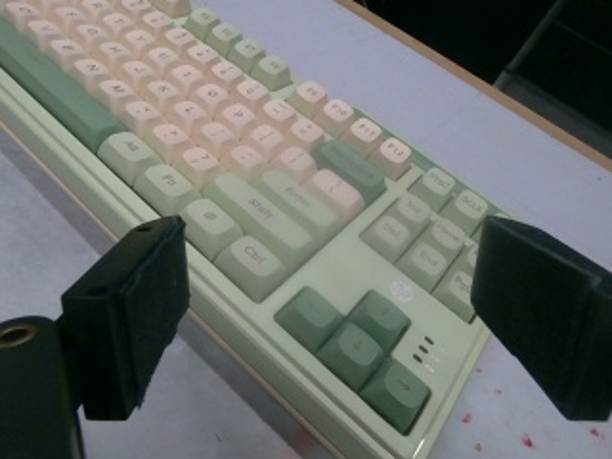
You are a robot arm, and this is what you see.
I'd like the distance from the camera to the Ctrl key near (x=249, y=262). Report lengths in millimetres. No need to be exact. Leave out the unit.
150
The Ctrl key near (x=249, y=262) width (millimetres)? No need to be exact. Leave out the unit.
22
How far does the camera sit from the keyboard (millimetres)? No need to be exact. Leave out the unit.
194
